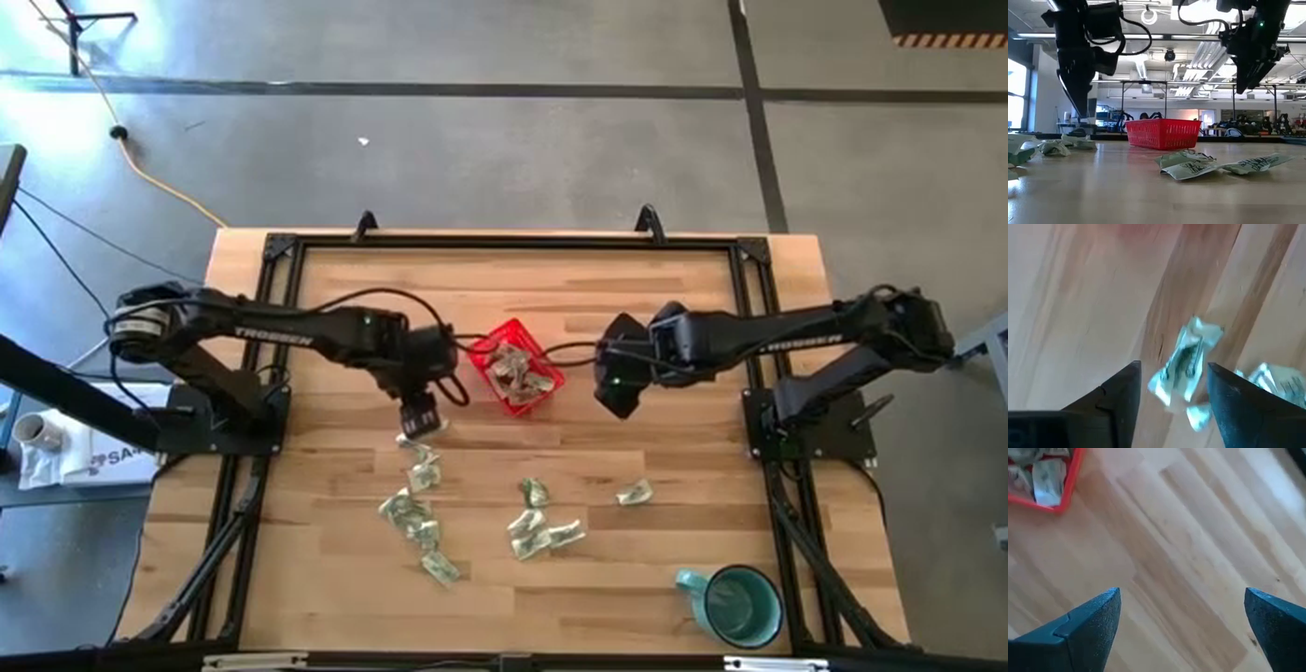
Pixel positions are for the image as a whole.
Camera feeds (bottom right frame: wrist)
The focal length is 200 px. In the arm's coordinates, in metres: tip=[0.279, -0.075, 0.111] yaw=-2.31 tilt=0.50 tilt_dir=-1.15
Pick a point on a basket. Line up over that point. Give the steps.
Basket: at (1024, 482)
Spot straight below the gripper: (1152, 587)
Error right in the picture ≈ -0.130 m
Error up in the picture ≈ 0.101 m
Picture right, in the arm's axes = (cos(yaw), sin(yaw)) = (cos(-2.31), sin(-2.31)) = (-0.674, -0.739)
Picture up, in the arm's axes = (-sin(yaw), cos(yaw)) = (0.739, -0.674)
Move = error right · picture right + error up · picture up = -0.130 · (-0.674, -0.739) + 0.101 · (0.739, -0.674) = (0.162, 0.028) m
New position = tip + move = (0.279, -0.075) + (0.162, 0.028) = (0.441, -0.047) m
Distance to move = √(0.162² + 0.028²) = 0.164 m
Already lined up (within 0.02 m)? 0.164 ≥ 0.02, so no
